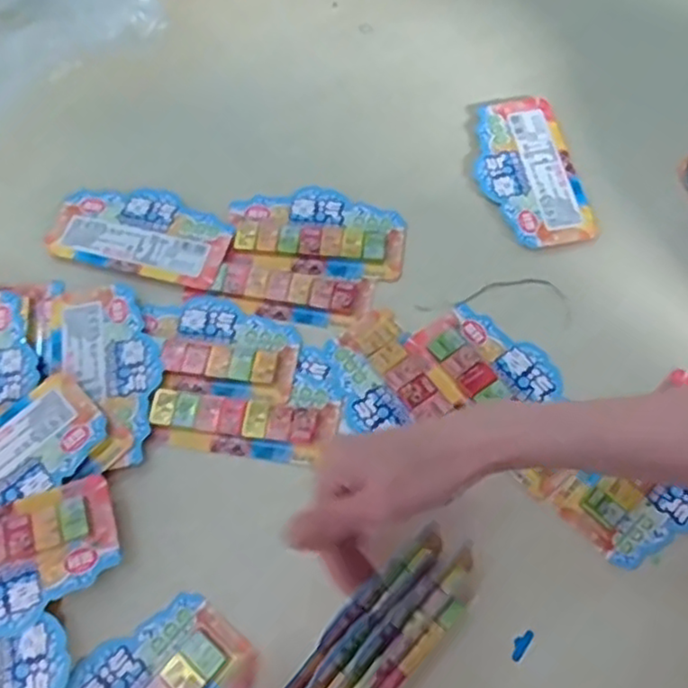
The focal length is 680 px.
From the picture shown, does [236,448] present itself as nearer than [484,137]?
Yes

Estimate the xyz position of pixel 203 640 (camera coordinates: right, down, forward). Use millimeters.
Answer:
(-88, 186, 425)

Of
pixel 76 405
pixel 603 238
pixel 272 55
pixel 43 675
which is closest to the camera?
pixel 43 675

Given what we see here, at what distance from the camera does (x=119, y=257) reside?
1.767ft

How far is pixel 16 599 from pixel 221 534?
132 mm

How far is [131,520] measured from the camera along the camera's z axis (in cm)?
45.8

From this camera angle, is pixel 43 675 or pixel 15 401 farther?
pixel 15 401

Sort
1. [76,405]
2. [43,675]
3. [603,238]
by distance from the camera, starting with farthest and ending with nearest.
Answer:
[603,238] → [76,405] → [43,675]

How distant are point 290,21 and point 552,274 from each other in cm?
35.5

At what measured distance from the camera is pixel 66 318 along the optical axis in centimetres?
51.7

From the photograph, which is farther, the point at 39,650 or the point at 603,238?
the point at 603,238

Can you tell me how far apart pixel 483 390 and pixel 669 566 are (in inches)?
6.42

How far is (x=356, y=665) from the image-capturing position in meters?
0.39

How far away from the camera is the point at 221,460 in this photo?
495 millimetres

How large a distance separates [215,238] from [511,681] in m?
0.38

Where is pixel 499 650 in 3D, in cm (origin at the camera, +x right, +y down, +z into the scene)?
(10.0, 19.7, 43.7)

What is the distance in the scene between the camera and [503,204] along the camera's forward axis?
0.55m

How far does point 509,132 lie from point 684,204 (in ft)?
0.51

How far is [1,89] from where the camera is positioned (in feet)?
1.92

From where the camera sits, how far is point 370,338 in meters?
0.51

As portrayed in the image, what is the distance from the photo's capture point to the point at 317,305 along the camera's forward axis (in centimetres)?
52.1

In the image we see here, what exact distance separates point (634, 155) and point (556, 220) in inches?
3.88

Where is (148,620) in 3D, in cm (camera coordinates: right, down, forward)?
(-12.6, 17.8, 43.5)
